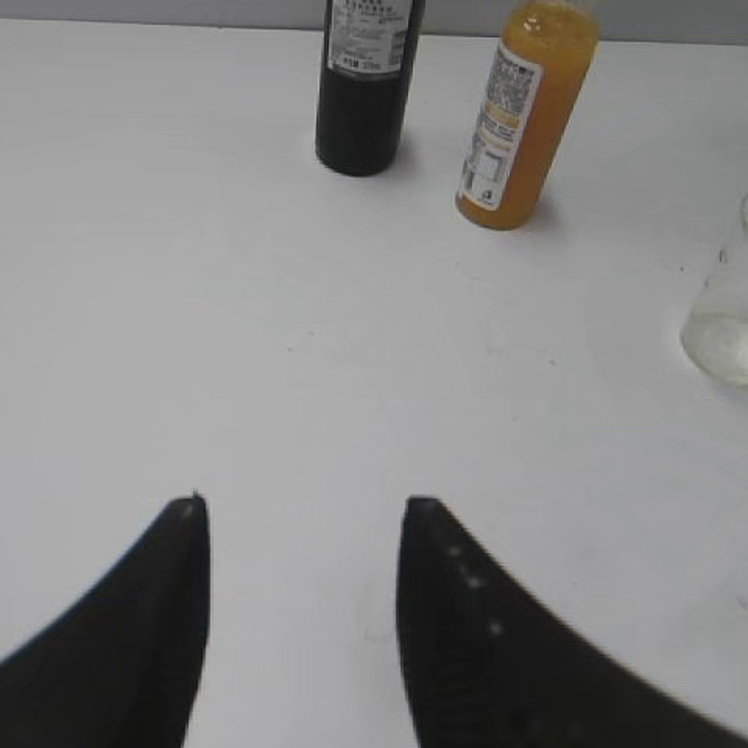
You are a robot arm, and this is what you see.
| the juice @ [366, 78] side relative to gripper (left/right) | Right |
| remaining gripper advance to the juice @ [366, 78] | 41 centimetres |
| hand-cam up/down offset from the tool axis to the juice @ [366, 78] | Up by 6 centimetres |
